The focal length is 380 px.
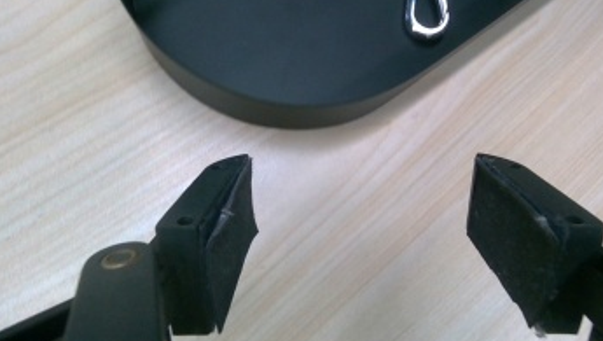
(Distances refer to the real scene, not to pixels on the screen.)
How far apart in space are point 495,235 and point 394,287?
0.275ft

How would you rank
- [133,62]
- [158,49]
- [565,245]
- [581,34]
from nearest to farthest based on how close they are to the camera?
[565,245]
[158,49]
[133,62]
[581,34]

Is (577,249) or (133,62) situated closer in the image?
(577,249)

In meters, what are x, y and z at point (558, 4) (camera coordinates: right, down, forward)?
(0.149, -0.096, 0.206)

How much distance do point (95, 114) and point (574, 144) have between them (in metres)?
0.230

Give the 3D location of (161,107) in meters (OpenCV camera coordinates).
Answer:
(-0.060, -0.027, 0.167)

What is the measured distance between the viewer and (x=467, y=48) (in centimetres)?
19.2

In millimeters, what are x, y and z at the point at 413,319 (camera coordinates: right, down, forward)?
(48, 63, 161)

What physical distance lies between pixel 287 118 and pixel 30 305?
0.119 metres

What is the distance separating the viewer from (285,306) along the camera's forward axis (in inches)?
6.16

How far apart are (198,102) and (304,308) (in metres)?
0.099

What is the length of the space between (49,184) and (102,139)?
1.02 inches

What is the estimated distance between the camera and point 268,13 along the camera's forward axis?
18.2 centimetres

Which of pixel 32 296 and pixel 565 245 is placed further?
pixel 32 296

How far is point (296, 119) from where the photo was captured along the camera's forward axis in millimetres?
160

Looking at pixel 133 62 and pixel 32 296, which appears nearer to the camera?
pixel 32 296

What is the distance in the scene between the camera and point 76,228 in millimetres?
154

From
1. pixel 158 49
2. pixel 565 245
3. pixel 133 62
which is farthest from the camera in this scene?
pixel 133 62

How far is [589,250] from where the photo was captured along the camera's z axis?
0.065 m

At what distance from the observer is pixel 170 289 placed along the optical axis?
7.3 centimetres

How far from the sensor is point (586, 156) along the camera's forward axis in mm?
187

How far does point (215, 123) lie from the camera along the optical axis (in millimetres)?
169

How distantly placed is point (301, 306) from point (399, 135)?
0.289 feet
